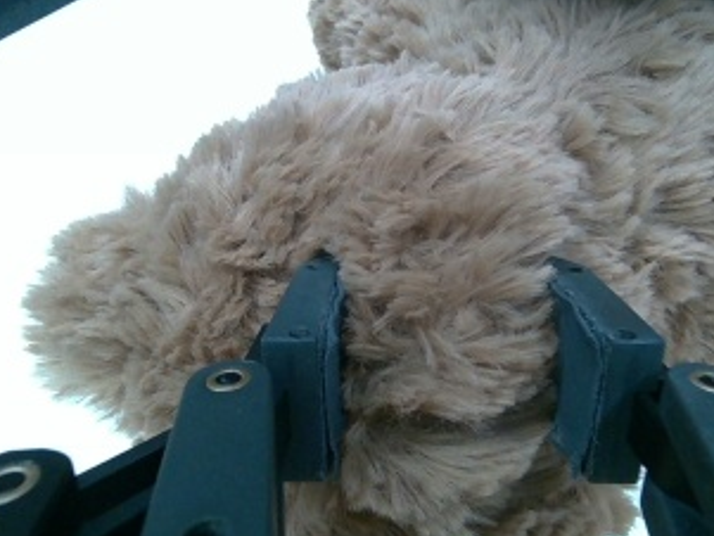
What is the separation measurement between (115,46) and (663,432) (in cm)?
34.7

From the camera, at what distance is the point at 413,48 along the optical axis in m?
0.147

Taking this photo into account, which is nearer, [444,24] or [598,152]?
[598,152]

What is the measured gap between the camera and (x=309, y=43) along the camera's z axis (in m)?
0.296

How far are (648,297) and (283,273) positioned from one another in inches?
2.85

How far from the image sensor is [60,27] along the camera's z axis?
1.097ft

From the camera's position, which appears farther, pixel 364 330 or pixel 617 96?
pixel 617 96

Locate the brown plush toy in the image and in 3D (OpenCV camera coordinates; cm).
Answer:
[511, 226], at (2.8, -0.7, 9.1)

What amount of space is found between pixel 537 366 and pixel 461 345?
13 millimetres

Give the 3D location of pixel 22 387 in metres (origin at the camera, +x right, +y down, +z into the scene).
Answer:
(-0.120, 0.043, 0.194)

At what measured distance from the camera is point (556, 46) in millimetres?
127

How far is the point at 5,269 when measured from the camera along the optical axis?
22.7 centimetres

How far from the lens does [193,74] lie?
0.956 ft

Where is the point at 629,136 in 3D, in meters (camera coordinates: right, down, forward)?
(0.060, -0.029, 0.109)

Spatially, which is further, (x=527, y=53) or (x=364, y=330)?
(x=527, y=53)

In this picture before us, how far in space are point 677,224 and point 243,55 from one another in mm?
258

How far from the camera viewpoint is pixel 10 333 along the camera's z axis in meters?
0.208

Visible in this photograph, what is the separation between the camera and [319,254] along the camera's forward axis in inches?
3.72
